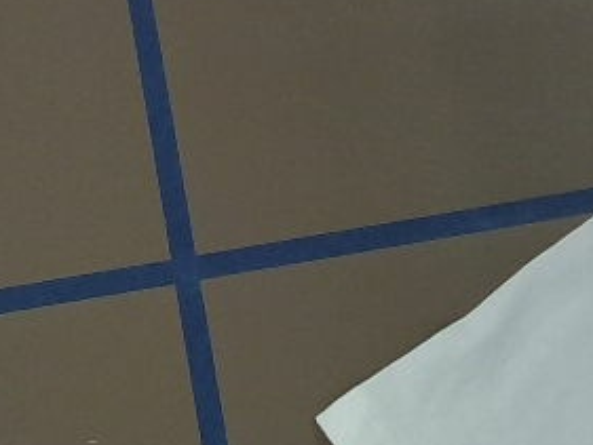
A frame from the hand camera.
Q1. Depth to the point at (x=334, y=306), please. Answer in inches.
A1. 15.2

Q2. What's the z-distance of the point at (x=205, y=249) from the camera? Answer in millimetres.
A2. 385

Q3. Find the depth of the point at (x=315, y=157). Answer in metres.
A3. 0.399

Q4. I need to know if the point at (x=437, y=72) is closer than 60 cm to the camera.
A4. yes

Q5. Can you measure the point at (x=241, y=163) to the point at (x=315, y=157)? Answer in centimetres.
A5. 3.0

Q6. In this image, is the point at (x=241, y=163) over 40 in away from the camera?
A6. no

